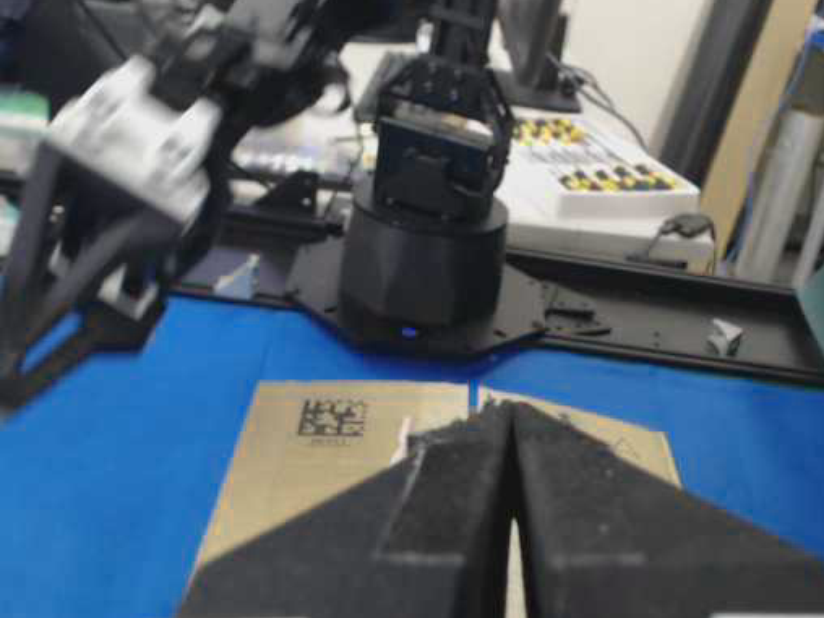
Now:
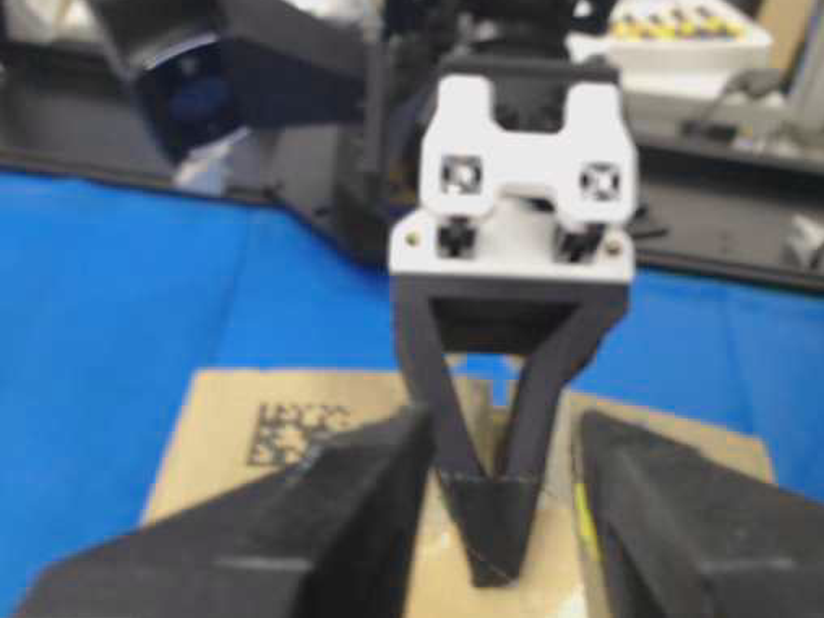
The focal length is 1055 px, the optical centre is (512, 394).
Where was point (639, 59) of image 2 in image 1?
[588, 205]
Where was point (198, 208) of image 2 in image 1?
[233, 309]
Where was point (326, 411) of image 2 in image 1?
[352, 404]
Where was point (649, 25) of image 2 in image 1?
[597, 179]
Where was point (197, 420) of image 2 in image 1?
[261, 410]
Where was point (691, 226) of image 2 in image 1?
[630, 326]
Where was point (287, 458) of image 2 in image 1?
[327, 431]
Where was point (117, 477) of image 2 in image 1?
[181, 489]
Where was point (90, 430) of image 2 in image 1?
[157, 457]
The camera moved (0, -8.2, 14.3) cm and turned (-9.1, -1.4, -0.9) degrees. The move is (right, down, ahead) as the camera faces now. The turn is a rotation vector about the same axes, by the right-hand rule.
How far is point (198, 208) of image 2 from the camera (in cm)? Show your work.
In image 1: (233, 309)
Lens distortion: small
Corrected for the turn = (233, 309) rotated by (9.1, 1.4, 0.9) degrees = (256, 133)
Shift in y = 133 - 208 = -75 px
Pixels from centre = 133 - 394 = -261 px
Depth = (focal length · move down - pixels from centre · move ahead) / shift = (1055 · (-8.2) - (-261) · 14.3) / (-75) = (-8651 - (-3732.3)) / (-75) = -4918.7 / (-75) = 65.6 cm
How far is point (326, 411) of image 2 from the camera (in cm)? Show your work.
In image 1: (352, 404)
Lens distortion: small
Corrected for the turn = (352, 404) rotated by (9.1, 1.4, 0.9) degrees = (378, 233)
Shift in y = 233 - 411 = -178 px
Pixels from centre = 233 - 394 = -161 px
Depth = (focal length · move down - pixels from centre · move ahead) / shift = (1055 · (-8.2) - (-161) · 14.3) / (-178) = (-8651 - (-2302.3)) / (-178) = -6348.7 / (-178) = 35.7 cm
